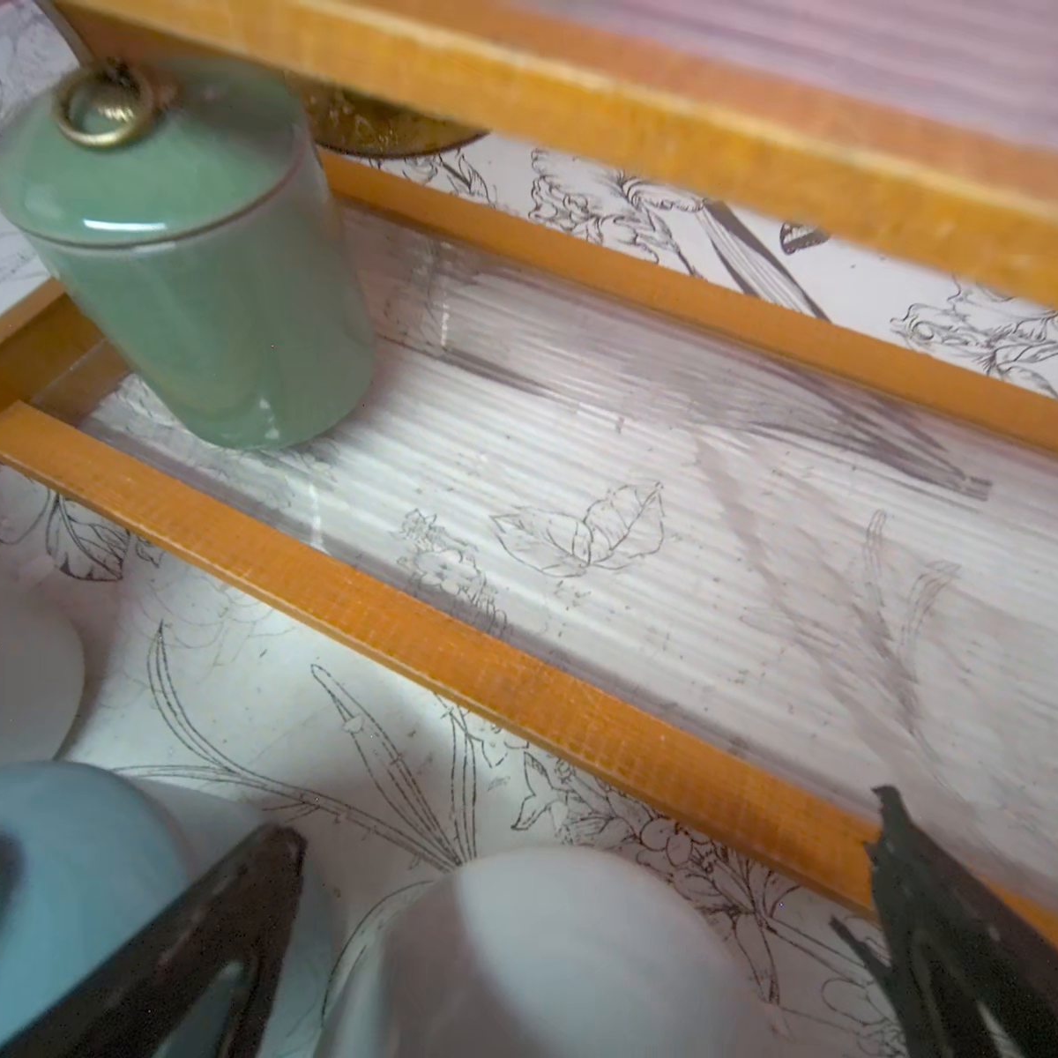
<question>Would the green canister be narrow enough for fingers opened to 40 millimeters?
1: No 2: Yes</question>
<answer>1</answer>
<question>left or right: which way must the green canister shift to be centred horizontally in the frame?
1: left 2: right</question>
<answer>2</answer>
